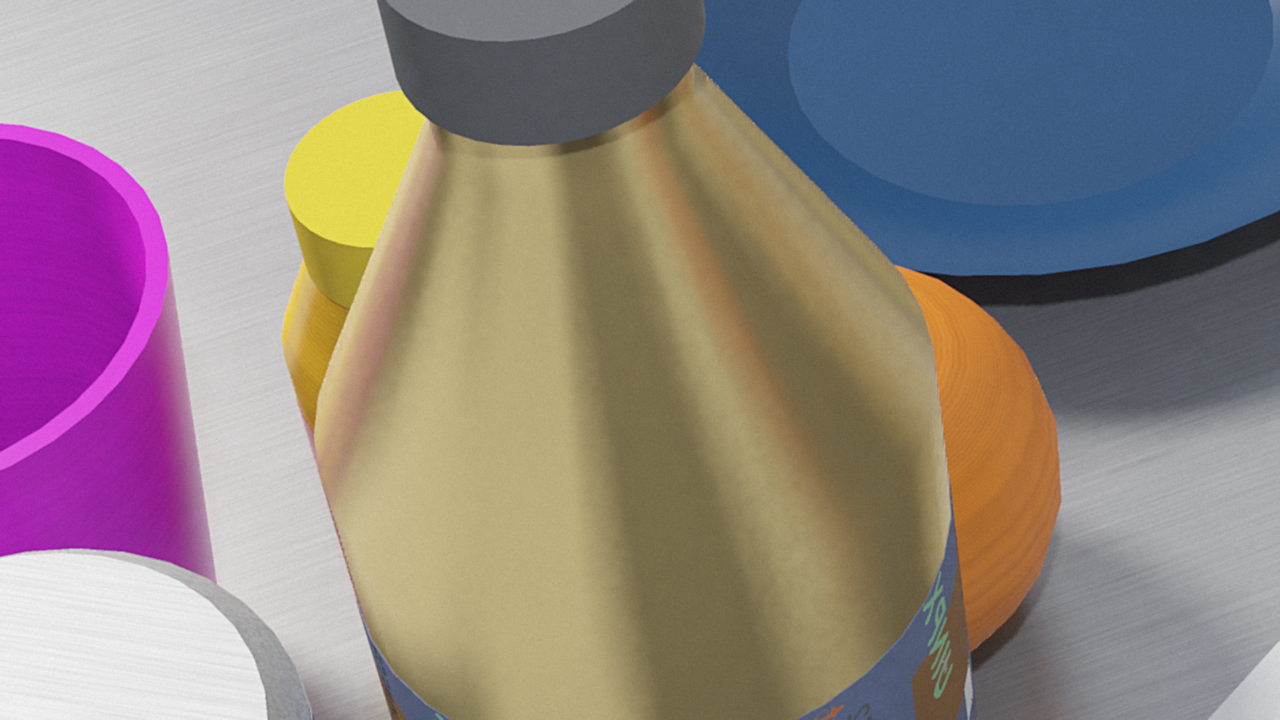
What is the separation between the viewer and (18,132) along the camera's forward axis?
51.9 centimetres

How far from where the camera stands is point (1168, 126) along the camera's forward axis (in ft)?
1.99

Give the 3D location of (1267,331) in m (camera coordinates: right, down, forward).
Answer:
(0.097, -0.004, 0.579)

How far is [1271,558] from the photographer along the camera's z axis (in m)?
0.55

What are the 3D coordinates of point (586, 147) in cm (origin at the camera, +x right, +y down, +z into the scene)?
(-0.5, -2.0, 34.7)

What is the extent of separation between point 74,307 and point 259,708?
151mm

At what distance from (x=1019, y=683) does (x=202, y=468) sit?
0.14 m

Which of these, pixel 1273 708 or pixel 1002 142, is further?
pixel 1002 142

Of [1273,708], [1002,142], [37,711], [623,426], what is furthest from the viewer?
[1002,142]

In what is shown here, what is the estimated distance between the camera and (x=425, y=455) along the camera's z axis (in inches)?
14.52

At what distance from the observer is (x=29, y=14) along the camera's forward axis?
673 millimetres

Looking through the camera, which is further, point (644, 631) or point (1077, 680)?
point (1077, 680)

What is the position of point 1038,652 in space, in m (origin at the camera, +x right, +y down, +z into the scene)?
(0.058, 0.042, 0.542)

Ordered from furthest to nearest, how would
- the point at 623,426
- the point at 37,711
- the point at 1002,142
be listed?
1. the point at 1002,142
2. the point at 37,711
3. the point at 623,426

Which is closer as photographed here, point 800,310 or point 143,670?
point 800,310

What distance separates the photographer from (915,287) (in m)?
0.52

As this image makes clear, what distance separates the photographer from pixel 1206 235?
22.29 inches

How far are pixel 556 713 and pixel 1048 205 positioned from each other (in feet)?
0.79

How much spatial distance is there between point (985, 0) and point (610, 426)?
0.29 m

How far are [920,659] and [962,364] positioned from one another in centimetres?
12.1

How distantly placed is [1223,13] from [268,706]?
282 mm

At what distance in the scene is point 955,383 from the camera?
509 mm

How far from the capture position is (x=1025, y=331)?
0.59 m
